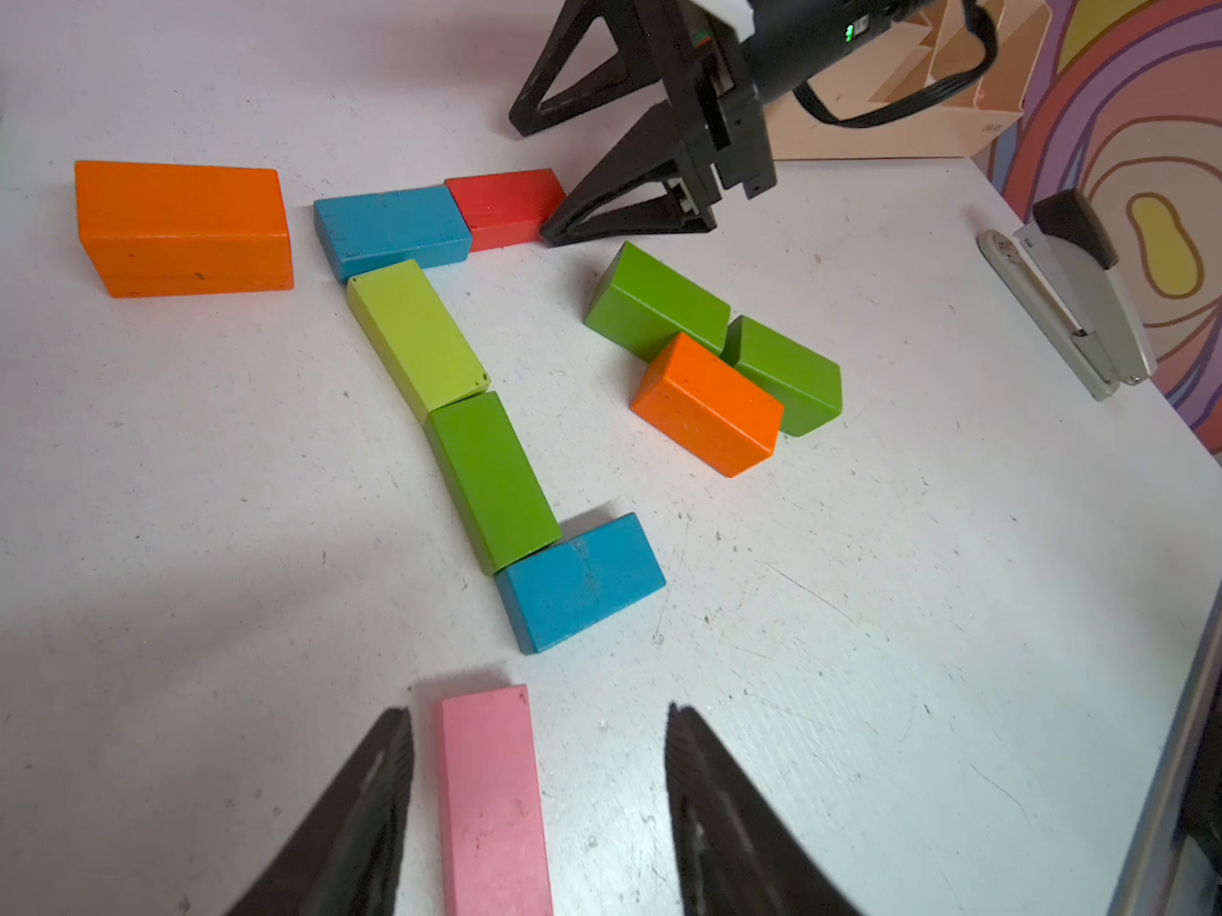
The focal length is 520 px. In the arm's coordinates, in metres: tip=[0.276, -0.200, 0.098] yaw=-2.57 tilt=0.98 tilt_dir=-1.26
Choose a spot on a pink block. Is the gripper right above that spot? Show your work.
Pink block: pixel (489, 798)
Spot straight below the gripper: (450, 732)
Error right in the picture ≈ 0.012 m
Error up in the picture ≈ -0.016 m
Picture right, in the arm's axes = (cos(yaw), sin(yaw)) = (cos(-2.57), sin(-2.57)) = (-0.841, -0.541)
Picture up, in the arm's axes = (-sin(yaw), cos(yaw)) = (0.541, -0.841)
Move = error right * picture right + error up * picture up = 0.012 * (-0.841, -0.541) + (-0.016) * (0.541, -0.841) = (-0.019, 0.007) m
New position = tip + move = (0.276, -0.200) + (-0.019, 0.007) = (0.257, -0.193) m
Distance to move = sqrt((-0.019)^2 + 0.007^2) = 0.02025 m
Lined up (within 0.02 m)? 0.02025 >= 0.02, so no
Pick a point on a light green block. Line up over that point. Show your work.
Light green block: pixel (417, 336)
Spot straight below the gripper: (450, 732)
Error right in the picture ≈ -0.023 m
Error up in the picture ≈ 0.129 m
Picture right, in the arm's axes = (cos(yaw), sin(yaw)) = (cos(-2.57), sin(-2.57)) = (-0.841, -0.541)
Picture up, in the arm's axes = (-sin(yaw), cos(yaw)) = (0.541, -0.841)
Move = error right * picture right + error up * picture up = -0.023 * (-0.841, -0.541) + 0.129 * (0.541, -0.841) = (0.089, -0.096) m
New position = tip + move = (0.276, -0.200) + (0.089, -0.096) = (0.365, -0.296) m
Distance to move = sqrt(0.089^2 + (-0.096)^2) = 0.131 m
Already lined up (within 0.02 m)? 0.131 >= 0.02, so no
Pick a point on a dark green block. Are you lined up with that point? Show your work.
Dark green block: pixel (492, 477)
Spot straight below the gripper: (450, 732)
Error right in the picture ≈ 0.010 m
Error up in the picture ≈ 0.078 m
Picture right, in the arm's axes = (cos(yaw), sin(yaw)) = (cos(-2.57), sin(-2.57)) = (-0.841, -0.541)
Picture up, in the arm's axes = (-sin(yaw), cos(yaw)) = (0.541, -0.841)
Move = error right * picture right + error up * picture up = 0.010 * (-0.841, -0.541) + 0.078 * (0.541, -0.841) = (0.034, -0.071) m
New position = tip + move = (0.276, -0.200) + (0.034, -0.071) = (0.310, -0.271) m
Distance to move = sqrt(0.034^2 + (-0.071)^2) = 0.079 m
Lined up (within 0.02 m)? 0.079 >= 0.02, so no
